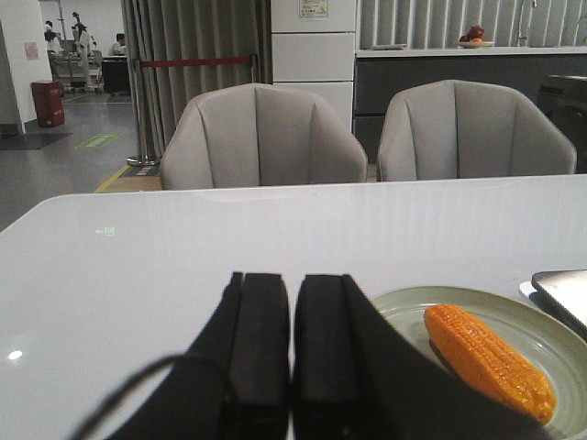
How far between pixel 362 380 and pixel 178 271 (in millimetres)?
518

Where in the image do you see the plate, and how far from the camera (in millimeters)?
(550, 331), 398 millimeters

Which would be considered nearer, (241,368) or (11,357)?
(241,368)

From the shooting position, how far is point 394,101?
3.956 feet

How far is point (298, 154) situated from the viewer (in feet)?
3.77

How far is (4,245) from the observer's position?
650 mm

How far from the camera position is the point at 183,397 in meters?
0.07

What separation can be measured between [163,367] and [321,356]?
359 mm

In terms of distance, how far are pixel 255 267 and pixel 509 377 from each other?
32.6 cm

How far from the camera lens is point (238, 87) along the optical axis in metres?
1.18

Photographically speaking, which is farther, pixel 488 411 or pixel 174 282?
pixel 174 282

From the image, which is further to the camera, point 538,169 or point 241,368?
point 538,169

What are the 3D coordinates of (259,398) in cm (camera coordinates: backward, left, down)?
(-7.2, 0.6, 3.2)

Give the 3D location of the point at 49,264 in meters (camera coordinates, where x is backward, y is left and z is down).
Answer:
(-0.593, 0.321, 0.085)

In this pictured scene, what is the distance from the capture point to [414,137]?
3.868ft

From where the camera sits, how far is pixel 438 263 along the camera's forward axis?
0.57 meters

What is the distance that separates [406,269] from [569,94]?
1.97 meters

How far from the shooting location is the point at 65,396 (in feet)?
1.21
